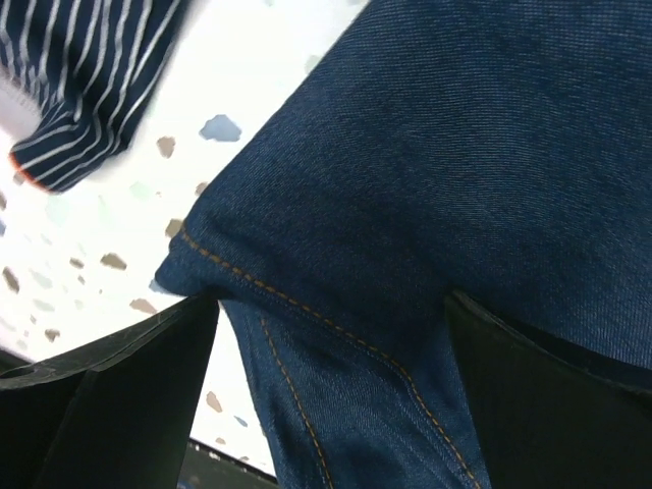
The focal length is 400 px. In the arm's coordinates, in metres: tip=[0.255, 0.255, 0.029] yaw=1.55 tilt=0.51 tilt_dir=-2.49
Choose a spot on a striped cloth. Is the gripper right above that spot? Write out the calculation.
Striped cloth: at (89, 58)
Going straight down, the gripper lands at: (330, 298)
Offset right in the picture: about -0.098 m
Offset up in the picture: about 0.080 m
Picture right, in the arm's axes = (cos(yaw), sin(yaw)) = (cos(1.55), sin(1.55)) = (0.021, 1.000)
Picture up, in the arm's axes = (-sin(yaw), cos(yaw)) = (-1.000, 0.021)
Move = offset right * picture right + offset up * picture up = -0.098 * (0.021, 1.000) + 0.080 * (-1.000, 0.021) = (-0.082, -0.096) m
Goal = tip + move = (0.255, 0.255) + (-0.082, -0.096) = (0.173, 0.159) m
Distance to move = sqrt((-0.082)^2 + (-0.096)^2) = 0.126 m
Lined up (within 0.02 m)? 0.126 >= 0.02, so no
